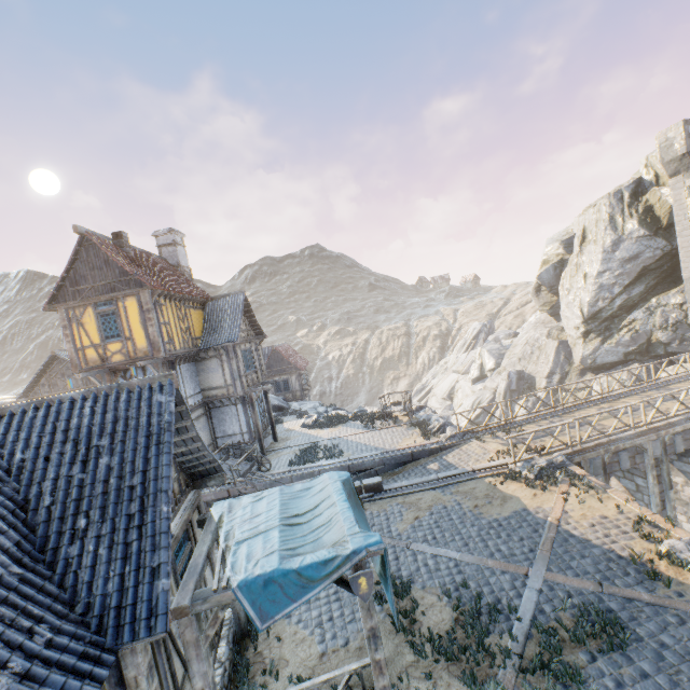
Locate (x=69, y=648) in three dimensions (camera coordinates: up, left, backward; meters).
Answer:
(-3.44, 3.12, -3.91)

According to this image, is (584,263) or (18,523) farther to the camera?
(584,263)

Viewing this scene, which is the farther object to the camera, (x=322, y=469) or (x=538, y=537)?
(x=322, y=469)

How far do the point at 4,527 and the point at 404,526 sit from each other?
979 centimetres

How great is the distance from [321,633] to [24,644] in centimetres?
601

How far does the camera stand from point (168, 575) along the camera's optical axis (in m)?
4.63

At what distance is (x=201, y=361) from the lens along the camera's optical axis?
19672mm

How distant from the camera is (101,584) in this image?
4.51 meters

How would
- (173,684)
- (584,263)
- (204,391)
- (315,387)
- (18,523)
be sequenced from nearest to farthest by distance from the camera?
(18,523), (173,684), (204,391), (584,263), (315,387)

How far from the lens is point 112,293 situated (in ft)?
50.0

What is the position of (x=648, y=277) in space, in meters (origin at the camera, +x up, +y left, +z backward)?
(5.03, -22.65, -25.75)

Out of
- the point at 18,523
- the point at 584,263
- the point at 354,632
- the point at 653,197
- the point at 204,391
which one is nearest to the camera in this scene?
the point at 18,523

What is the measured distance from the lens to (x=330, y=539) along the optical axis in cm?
615

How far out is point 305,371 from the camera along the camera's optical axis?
4019 cm

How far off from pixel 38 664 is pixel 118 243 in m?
17.2

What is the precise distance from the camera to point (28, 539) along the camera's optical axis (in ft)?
15.7

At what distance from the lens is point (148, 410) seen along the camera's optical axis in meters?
6.09

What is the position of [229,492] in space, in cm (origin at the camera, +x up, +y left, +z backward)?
(-719, 566, -1686)

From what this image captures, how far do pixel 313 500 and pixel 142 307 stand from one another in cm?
1222

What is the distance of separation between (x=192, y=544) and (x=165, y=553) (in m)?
2.89

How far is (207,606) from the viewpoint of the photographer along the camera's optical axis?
5.30 m

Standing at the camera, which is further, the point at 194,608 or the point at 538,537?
the point at 538,537

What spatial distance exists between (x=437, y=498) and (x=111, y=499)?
10409mm
